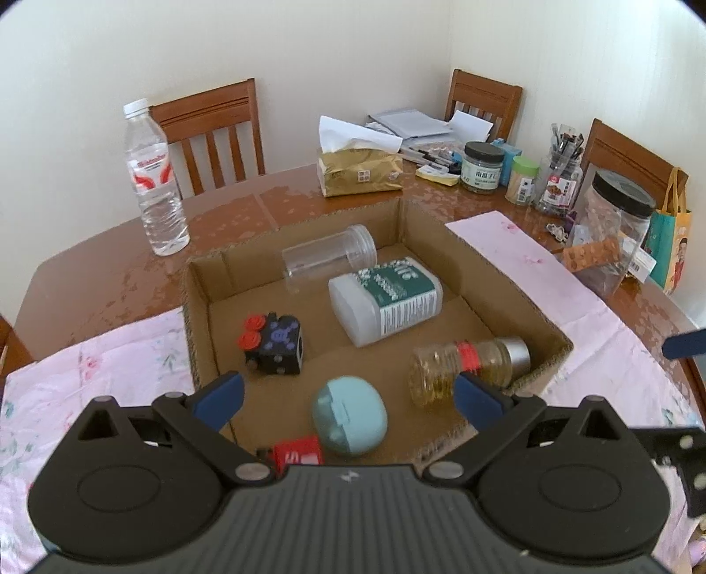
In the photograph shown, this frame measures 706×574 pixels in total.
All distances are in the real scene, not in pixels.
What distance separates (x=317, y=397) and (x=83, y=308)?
0.36m

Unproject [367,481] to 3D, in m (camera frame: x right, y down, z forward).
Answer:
(0.003, 0.037, 0.058)

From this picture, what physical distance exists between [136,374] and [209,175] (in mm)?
973

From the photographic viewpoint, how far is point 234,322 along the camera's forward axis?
30.6cm

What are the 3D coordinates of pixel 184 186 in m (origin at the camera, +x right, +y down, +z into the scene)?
(-0.588, -0.395, 1.019)

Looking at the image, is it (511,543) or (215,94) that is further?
(215,94)

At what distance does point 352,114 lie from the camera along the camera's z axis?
1.21 m

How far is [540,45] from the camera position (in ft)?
2.54

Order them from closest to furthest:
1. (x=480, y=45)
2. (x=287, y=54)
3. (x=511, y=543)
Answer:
(x=511, y=543)
(x=287, y=54)
(x=480, y=45)

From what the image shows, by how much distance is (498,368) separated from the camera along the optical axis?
0.21 m

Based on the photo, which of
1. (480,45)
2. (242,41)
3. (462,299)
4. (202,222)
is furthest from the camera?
(480,45)

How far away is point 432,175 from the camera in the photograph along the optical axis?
54.5 cm

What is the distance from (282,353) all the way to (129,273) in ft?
1.02

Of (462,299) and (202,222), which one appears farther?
(202,222)

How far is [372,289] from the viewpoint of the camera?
0.27 meters

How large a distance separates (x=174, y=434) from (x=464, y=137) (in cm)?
140.7

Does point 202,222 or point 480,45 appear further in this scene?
point 480,45

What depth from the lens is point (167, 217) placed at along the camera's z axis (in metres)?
0.38

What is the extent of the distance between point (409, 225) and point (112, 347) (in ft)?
1.19

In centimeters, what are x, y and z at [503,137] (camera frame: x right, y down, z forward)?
(61.1, -63.2, 109.2)

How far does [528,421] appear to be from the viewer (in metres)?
0.07

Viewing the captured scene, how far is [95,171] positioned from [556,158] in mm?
1311

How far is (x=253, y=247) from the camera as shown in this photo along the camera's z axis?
1.021ft
